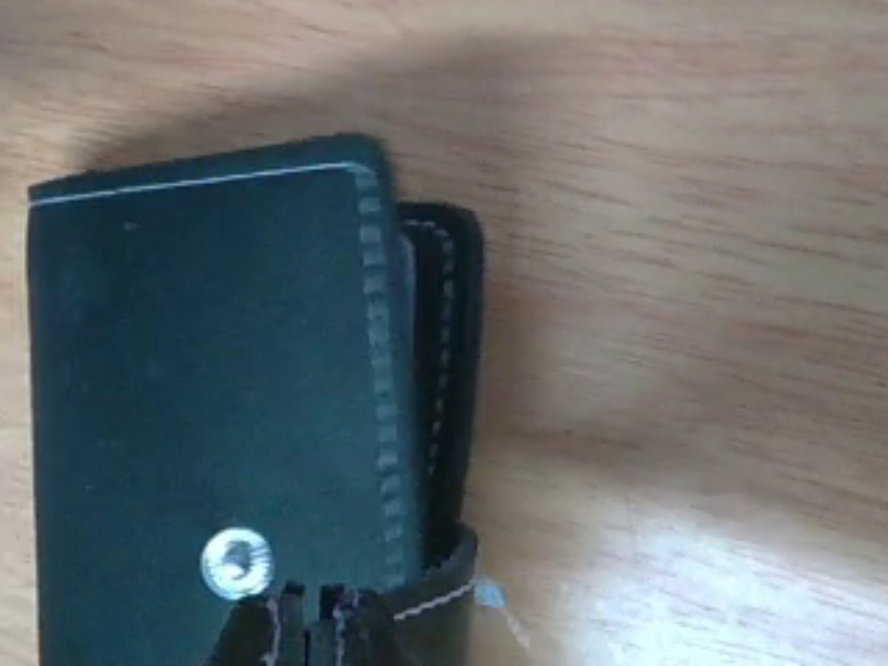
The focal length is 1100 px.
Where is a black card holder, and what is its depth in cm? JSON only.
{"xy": [256, 328], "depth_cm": 13.7}
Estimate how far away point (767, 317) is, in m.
0.13
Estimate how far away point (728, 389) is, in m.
0.14
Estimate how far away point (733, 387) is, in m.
0.14
